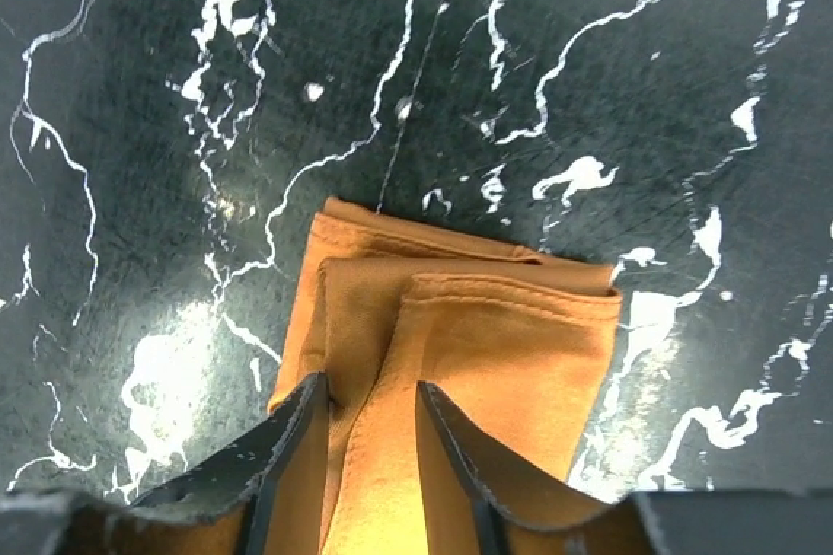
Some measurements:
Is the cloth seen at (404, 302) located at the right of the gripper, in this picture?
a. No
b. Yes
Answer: b
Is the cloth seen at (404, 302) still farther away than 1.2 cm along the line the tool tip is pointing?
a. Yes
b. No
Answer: a
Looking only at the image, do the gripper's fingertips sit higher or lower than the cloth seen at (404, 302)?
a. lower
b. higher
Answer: a
